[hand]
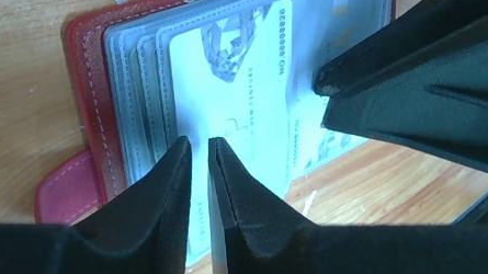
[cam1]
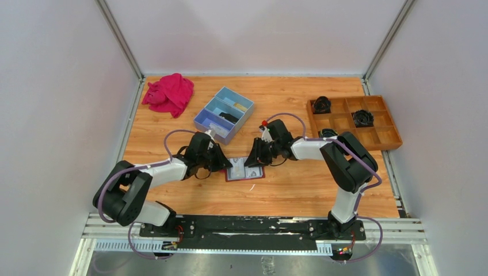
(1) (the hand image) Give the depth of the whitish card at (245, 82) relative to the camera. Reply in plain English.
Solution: Looks like 172 millimeters.
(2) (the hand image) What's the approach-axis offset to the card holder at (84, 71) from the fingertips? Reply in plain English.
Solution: The card holder at (84, 71) is 8 millimeters ahead.
